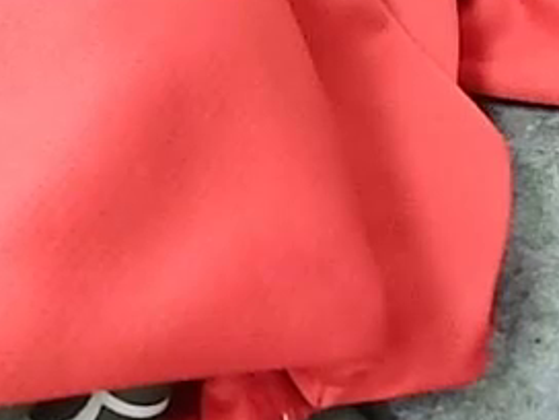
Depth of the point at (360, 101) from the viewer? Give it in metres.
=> 0.188 metres
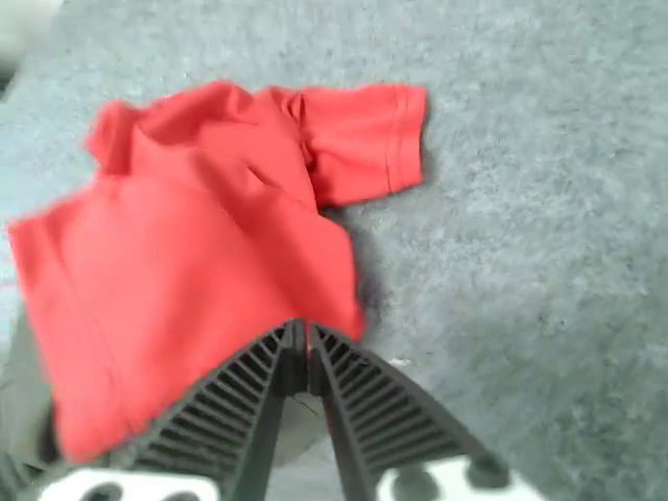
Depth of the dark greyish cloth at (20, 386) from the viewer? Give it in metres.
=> 0.180 metres
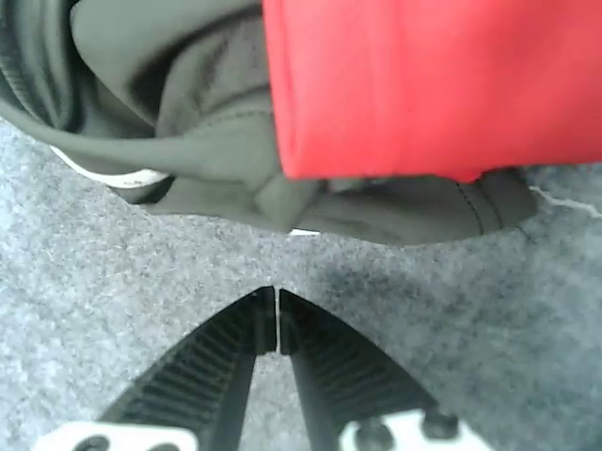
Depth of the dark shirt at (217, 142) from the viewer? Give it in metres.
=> 0.073 metres
